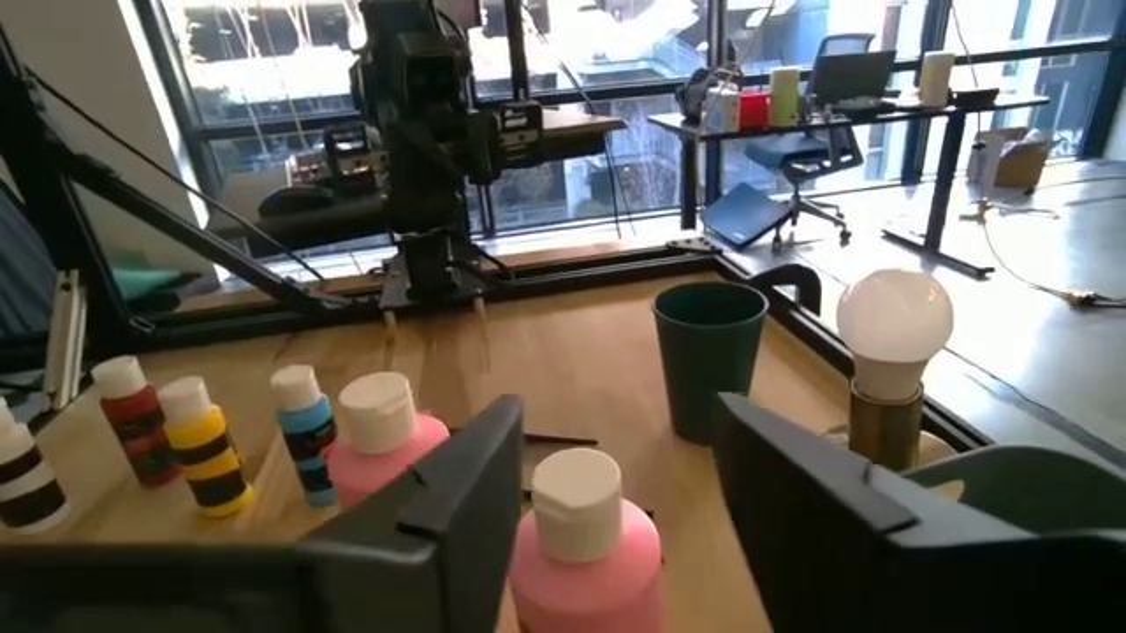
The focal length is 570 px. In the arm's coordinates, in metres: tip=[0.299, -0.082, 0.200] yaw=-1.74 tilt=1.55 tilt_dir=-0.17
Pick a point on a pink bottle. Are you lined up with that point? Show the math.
Pink bottle: at (393, 433)
Going straight down, the gripper lands: below the image
Gap right in the image ≈ -0.086 m
Gap up in the image ≈ 0.092 m
Image right, in the arm's axes = (cos(yaw), sin(yaw)) = (cos(-1.74), sin(-1.74)) = (-0.168, -0.986)
Image up, in the arm's axes = (-sin(yaw), cos(yaw)) = (0.986, -0.168)
Move = gap right × image right + gap up × image up = -0.086 × (-0.168, -0.986) + 0.092 × (0.986, -0.168) = (0.105, 0.069) m
New position = tip + move = (0.299, -0.082) + (0.105, 0.069) = (0.404, -0.013) m
Distance to move = √(0.105² + 0.069²) = 0.126 m
Lined up (within 0.02 m)? 0.126 ≥ 0.02, so no
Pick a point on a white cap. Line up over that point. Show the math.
White cap: at (576, 477)
Going straight down, the gripper lands: below the image
Gap right in the image ≈ -0.013 m
Gap up in the image ≈ 0.042 m
Image right, in the arm's axes = (cos(yaw), sin(yaw)) = (cos(-1.74), sin(-1.74)) = (-0.168, -0.986)
Image up, in the arm's axes = (-sin(yaw), cos(yaw)) = (0.986, -0.168)
Move = gap right × image right + gap up × image up = -0.013 × (-0.168, -0.986) + 0.042 × (0.986, -0.168) = (0.044, 0.006) m
New position = tip + move = (0.299, -0.082) + (0.044, 0.006) = (0.343, -0.076) m
Distance to move = √(0.044² + 0.006²) = 0.044 m
Lined up to begin with (within 0.02 m)? 0.044 ≥ 0.02, so no
